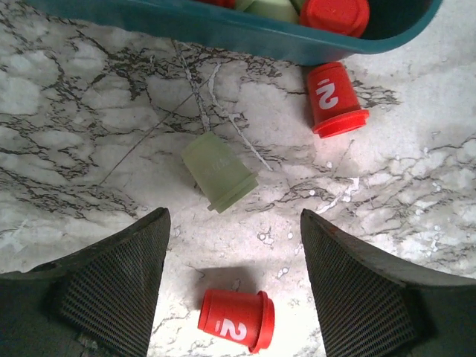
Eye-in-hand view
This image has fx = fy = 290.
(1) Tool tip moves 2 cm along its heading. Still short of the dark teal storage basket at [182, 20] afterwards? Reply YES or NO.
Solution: YES.
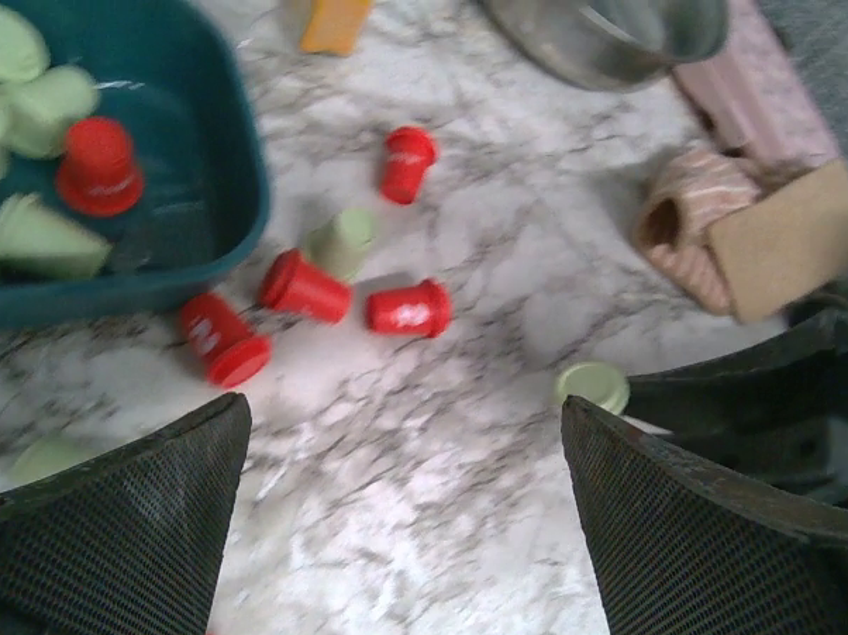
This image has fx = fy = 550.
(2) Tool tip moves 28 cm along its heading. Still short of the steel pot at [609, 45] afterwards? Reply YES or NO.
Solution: YES.
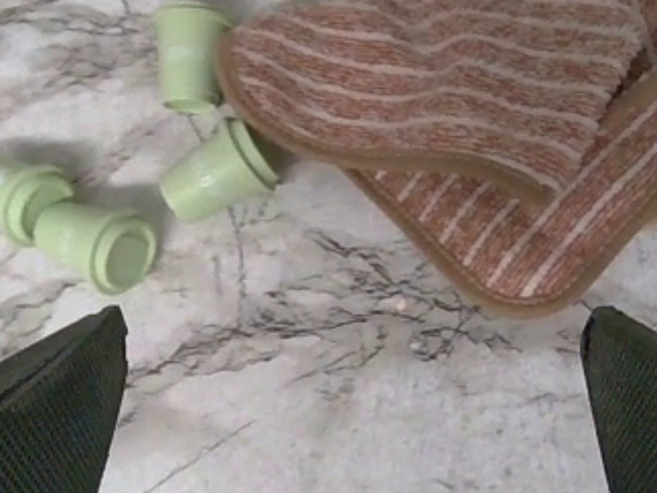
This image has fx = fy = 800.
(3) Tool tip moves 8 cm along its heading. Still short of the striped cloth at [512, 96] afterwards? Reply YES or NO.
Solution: YES.
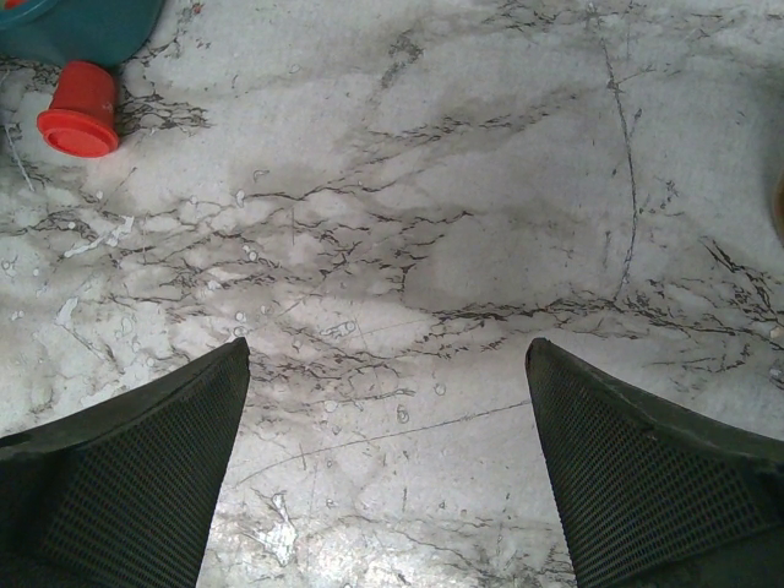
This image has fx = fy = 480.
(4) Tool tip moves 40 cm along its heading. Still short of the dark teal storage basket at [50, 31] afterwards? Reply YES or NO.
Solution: NO.
